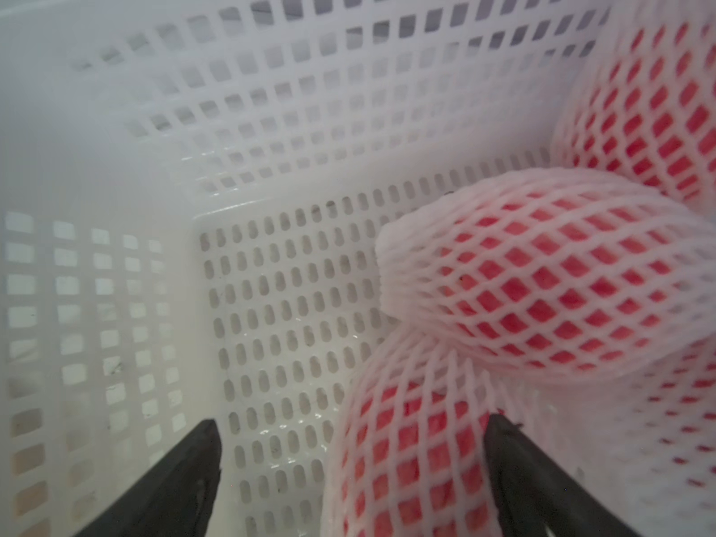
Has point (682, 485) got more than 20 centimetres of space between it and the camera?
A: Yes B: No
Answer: B
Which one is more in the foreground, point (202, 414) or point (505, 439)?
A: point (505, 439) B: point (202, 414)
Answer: A
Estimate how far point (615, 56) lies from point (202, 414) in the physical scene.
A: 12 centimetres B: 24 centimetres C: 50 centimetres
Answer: B
